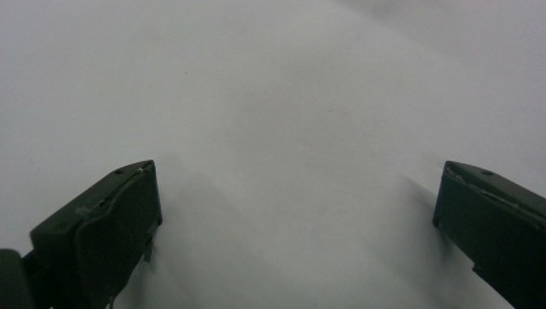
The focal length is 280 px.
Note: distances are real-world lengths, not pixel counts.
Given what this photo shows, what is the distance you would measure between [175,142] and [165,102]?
0.02 m

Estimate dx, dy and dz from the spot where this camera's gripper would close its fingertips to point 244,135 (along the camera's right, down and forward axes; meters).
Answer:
(-0.021, -0.014, 0.006)

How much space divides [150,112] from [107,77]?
0.03m

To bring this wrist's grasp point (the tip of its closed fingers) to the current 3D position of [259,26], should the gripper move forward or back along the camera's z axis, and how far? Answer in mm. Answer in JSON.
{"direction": "forward", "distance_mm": 24}

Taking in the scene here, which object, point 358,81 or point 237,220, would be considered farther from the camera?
point 358,81

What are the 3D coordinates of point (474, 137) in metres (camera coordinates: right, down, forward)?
(0.086, -0.007, 0.119)

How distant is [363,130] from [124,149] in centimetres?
10.1

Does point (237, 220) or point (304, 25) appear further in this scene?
point (304, 25)

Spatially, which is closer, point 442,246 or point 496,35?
point 442,246

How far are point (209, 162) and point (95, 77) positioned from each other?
0.07m

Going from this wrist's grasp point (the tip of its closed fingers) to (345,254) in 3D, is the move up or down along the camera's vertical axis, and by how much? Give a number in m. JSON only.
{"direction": "down", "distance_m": 0.030}

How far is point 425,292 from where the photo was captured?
9.8 cm

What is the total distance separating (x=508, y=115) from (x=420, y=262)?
0.256 ft

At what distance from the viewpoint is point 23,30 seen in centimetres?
13.8

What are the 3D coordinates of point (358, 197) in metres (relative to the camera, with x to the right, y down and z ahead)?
(0.034, 0.017, 0.110)

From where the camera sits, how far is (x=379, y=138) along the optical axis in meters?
0.12

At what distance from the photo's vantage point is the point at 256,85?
0.13 m

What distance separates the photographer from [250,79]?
127mm

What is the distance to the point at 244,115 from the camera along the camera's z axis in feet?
0.40

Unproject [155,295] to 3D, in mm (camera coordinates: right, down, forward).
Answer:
(-40, 49, 95)

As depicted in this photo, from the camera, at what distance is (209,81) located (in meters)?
0.13

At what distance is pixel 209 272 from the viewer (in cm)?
9.9

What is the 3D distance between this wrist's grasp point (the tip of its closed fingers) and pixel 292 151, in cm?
0.9

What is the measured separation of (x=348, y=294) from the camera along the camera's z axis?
9.8 centimetres

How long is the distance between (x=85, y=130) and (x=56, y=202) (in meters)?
0.03
